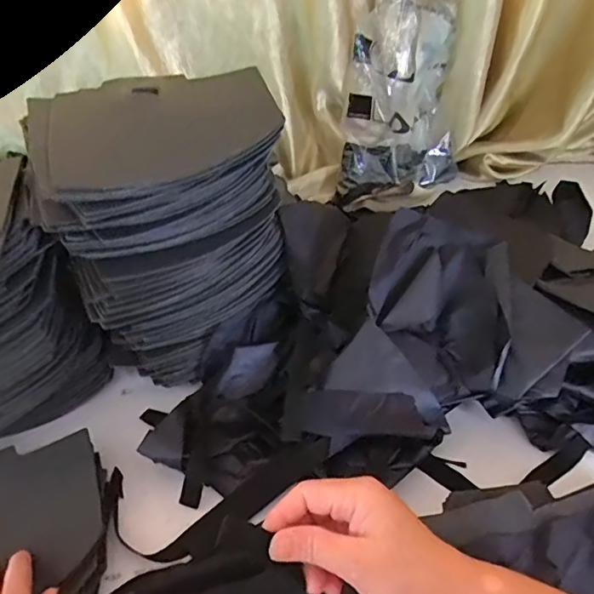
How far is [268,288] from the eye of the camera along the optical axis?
2.014 feet

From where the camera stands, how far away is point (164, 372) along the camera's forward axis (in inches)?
24.17

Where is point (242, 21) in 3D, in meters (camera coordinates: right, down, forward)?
(-0.090, -0.452, 0.854)

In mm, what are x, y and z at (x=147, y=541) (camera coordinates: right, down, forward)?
(-147, 240, 511)

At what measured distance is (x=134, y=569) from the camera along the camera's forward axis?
1.591ft

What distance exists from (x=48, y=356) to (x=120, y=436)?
121mm

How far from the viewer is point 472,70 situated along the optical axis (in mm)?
872

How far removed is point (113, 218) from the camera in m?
0.463

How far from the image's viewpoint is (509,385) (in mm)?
546

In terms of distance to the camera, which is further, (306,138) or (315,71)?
(306,138)

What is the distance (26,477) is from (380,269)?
44.2cm

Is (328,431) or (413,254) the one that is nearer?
(328,431)

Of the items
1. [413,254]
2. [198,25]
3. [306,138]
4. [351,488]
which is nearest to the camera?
[351,488]

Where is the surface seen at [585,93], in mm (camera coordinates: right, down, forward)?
(484, -342, 872)

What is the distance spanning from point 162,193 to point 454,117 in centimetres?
68.3

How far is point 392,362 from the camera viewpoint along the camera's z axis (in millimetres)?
544

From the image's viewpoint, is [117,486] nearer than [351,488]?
No

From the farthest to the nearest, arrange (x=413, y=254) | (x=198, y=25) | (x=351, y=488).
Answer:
1. (x=198, y=25)
2. (x=413, y=254)
3. (x=351, y=488)

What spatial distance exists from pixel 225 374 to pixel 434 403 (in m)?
0.233

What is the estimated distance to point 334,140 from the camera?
3.177 feet

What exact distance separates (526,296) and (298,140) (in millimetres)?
572

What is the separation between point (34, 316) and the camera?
53.0 centimetres

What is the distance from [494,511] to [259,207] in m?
0.381
